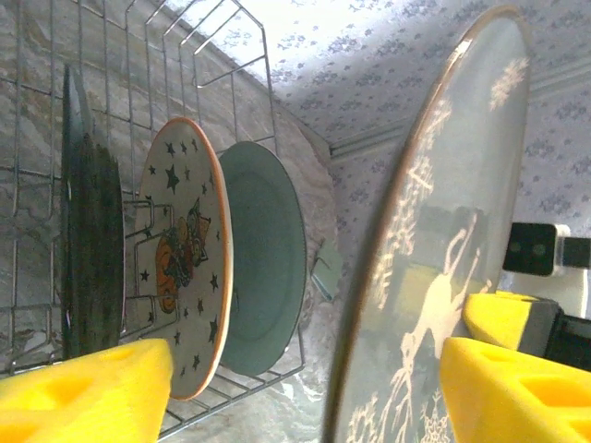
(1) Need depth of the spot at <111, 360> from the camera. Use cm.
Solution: 7.8 centimeters.
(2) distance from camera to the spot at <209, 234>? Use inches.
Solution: 9.9 inches.
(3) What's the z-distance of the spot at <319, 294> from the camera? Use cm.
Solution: 69.7 centimeters.
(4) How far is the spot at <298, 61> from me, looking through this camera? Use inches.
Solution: 25.0 inches.
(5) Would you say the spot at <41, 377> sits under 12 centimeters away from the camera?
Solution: Yes.
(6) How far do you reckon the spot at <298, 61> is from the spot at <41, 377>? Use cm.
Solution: 64.8 centimeters.
